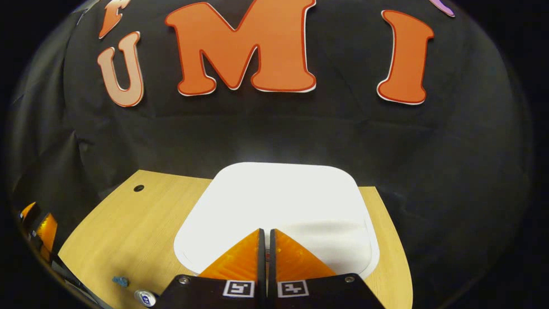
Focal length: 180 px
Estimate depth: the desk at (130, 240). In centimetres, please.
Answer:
33.1 cm
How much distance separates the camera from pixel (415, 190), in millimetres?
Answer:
469 mm
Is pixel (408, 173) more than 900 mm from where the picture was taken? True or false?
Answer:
false
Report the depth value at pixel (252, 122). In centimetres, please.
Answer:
44.2 cm
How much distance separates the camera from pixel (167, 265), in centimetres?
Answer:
29.4 cm
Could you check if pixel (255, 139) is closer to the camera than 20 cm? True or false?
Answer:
false
